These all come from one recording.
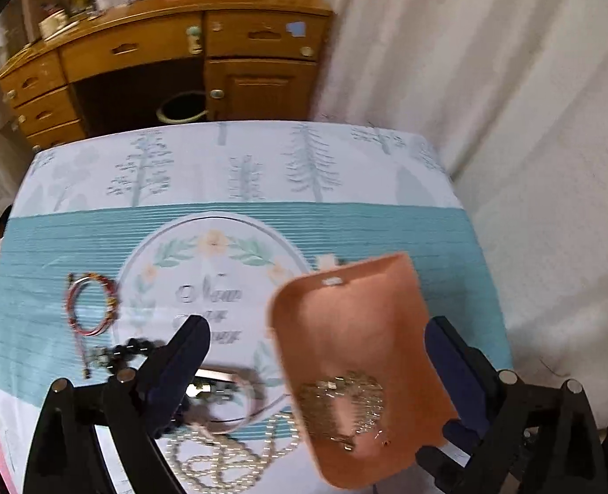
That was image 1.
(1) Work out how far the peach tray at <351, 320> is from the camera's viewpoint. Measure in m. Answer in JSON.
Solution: {"value_m": 0.243}
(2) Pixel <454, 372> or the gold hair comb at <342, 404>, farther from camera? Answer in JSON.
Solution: {"value": "gold hair comb at <342, 404>"}
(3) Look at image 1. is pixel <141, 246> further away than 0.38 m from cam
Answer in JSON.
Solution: {"value": false}
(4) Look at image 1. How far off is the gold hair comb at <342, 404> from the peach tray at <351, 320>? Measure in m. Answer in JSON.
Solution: {"value_m": 0.078}
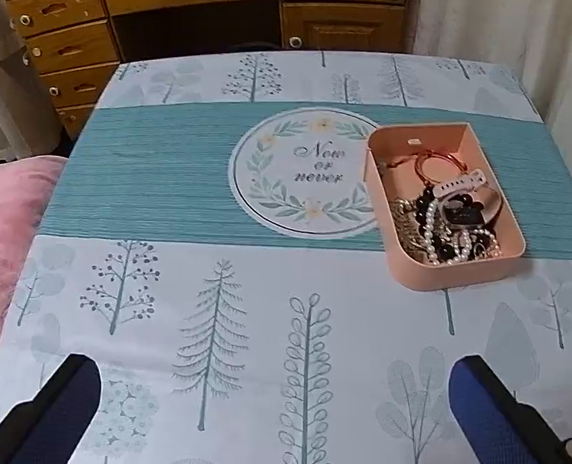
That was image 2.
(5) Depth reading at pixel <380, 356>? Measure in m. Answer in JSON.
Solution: {"value_m": 0.338}
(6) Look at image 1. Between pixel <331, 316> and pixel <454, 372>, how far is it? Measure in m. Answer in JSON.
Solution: {"value_m": 0.167}
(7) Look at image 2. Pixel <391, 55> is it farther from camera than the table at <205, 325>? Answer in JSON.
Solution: {"value": true}
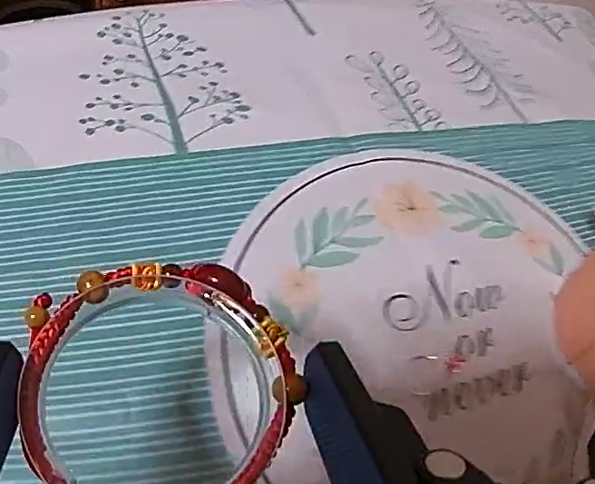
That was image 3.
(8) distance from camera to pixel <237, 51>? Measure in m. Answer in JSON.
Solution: {"value_m": 0.306}
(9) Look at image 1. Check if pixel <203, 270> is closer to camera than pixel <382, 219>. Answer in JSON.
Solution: {"value": true}
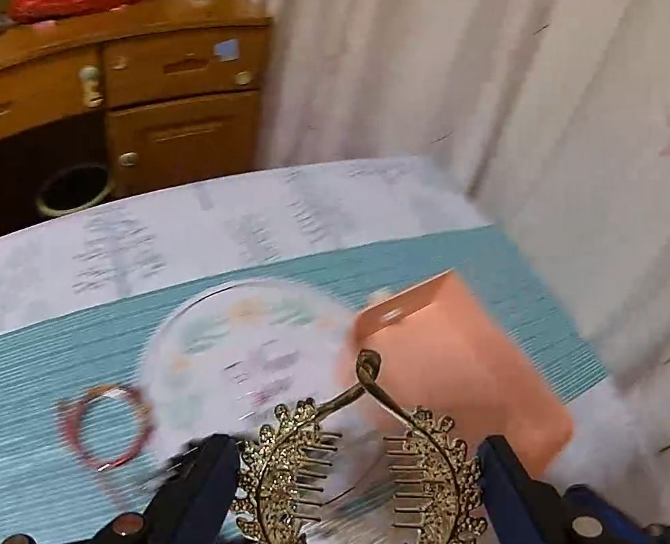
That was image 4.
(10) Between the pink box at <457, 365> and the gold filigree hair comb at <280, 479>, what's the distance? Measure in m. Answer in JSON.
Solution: {"value_m": 0.277}
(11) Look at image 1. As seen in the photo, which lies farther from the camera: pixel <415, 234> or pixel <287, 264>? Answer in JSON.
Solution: {"value": "pixel <415, 234>"}
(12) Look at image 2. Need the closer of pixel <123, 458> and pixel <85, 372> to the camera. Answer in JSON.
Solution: {"value": "pixel <85, 372>"}
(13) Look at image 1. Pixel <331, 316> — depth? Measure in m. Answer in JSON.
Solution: {"value_m": 0.241}
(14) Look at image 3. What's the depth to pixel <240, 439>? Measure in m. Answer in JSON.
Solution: {"value_m": 0.180}
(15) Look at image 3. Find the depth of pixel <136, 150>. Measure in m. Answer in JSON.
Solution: {"value_m": 0.247}
